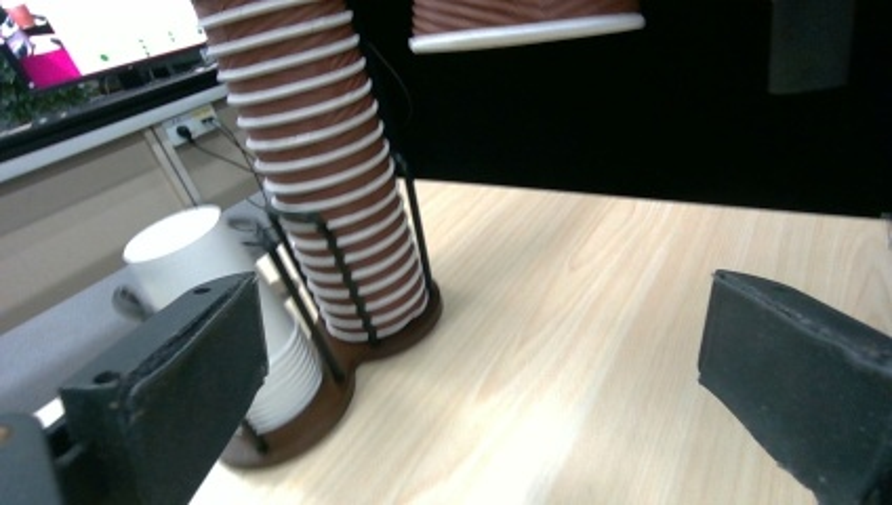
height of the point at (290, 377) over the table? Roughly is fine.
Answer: 4 cm
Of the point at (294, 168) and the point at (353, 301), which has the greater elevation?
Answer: The point at (294, 168)
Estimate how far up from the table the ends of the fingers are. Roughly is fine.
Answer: 17 cm
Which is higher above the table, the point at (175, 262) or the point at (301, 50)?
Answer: The point at (301, 50)
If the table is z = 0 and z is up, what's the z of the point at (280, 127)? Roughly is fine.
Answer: 18 cm
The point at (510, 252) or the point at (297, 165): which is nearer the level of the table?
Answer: The point at (510, 252)
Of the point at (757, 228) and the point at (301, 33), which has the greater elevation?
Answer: The point at (301, 33)
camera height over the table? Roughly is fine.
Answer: 23 cm
